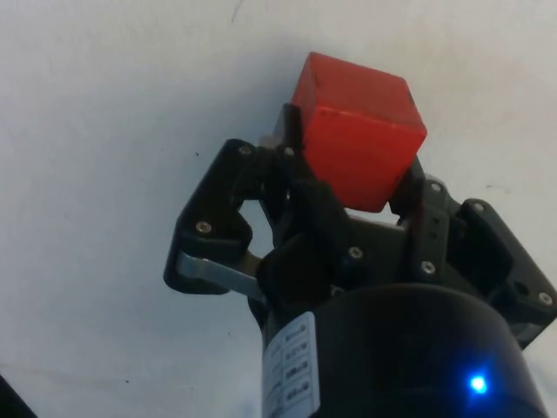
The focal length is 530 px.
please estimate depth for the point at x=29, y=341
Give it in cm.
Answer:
49.4 cm.
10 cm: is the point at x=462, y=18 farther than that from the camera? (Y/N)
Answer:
Y.
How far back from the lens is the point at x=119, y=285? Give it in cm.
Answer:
44.2 cm.
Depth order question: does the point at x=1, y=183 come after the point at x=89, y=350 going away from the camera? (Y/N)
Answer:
N.
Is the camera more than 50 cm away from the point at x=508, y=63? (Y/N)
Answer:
N.
